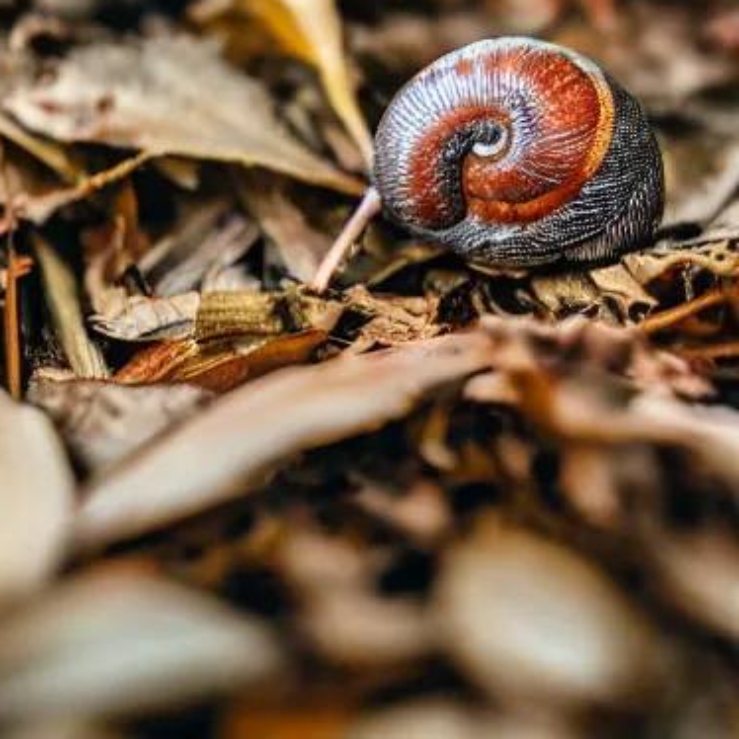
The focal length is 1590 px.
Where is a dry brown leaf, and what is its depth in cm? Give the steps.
Position in the image: (267, 433)
Edges: (78, 524), (481, 338)
Size in pixels = √((481 − 78)² + (524 − 338)²) = 444 px
True size ≈ 3.5 cm
Depth = focal length × true size ÷ size in pixels = 1590 × 3.5 ÷ 444 = 12.5 cm
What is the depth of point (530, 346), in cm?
13.1
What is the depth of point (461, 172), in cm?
15.3
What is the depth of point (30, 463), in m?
0.125
